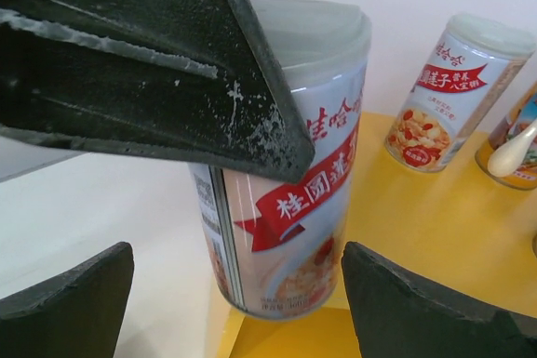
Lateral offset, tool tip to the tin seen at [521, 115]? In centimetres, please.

25.4 cm right to line up with the tin seen at [521, 115].

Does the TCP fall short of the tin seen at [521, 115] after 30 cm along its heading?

No.

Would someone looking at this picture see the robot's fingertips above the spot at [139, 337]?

Yes.

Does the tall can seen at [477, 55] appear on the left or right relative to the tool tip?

Right.

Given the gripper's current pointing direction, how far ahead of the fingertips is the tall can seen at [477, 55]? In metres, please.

It's 0.174 m.

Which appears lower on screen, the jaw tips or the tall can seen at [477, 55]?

The jaw tips are lower in the picture.

